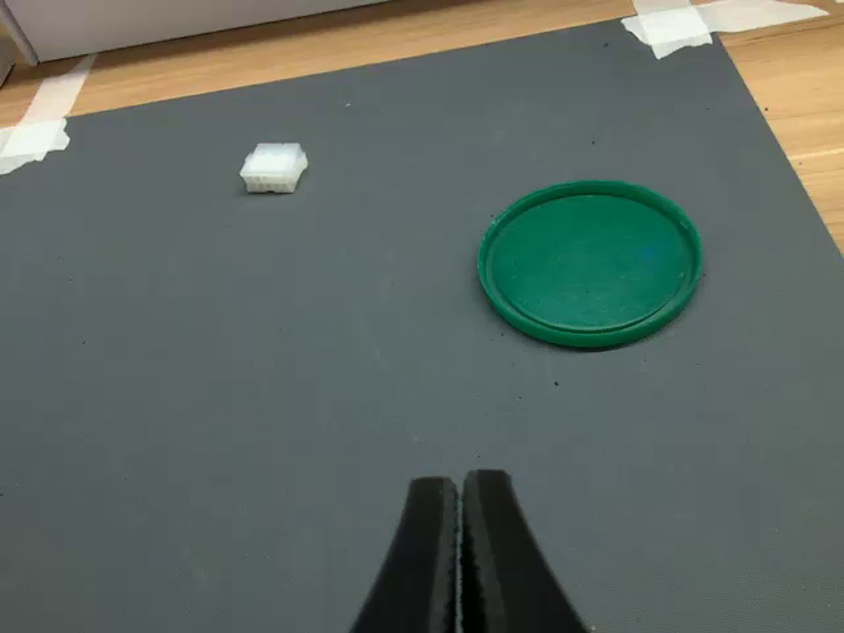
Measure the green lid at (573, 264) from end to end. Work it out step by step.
Real size ≈ 8.4 cm
Edge pixels: (479, 264), (702, 264)
Size in pixels = 702 − 479 = 223 px
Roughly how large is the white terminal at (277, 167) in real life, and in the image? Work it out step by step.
Real size ≈ 3.1 cm
Edge pixels: (243, 167), (306, 167)
Size in pixels = 306 − 243 = 63 px
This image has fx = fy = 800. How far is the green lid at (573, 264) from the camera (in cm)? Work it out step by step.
Depth = focal length × real size / size in pixels = 800 × 8.4 / 223 = 30.1 cm
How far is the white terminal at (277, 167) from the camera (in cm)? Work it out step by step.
Depth = focal length × real size / size in pixels = 800 × 3.1 / 63 = 39.4 cm
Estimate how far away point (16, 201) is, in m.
0.427
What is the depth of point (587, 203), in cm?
33.9
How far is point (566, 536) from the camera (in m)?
0.249
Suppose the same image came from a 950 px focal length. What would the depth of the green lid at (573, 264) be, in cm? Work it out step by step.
Depth = focal length × real size / size in pixels = 950 × 8.4 / 223 = 35.8 cm
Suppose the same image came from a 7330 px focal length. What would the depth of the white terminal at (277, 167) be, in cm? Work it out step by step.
Depth = focal length × real size / size in pixels = 7330 × 3.1 / 63 = 360.7 cm
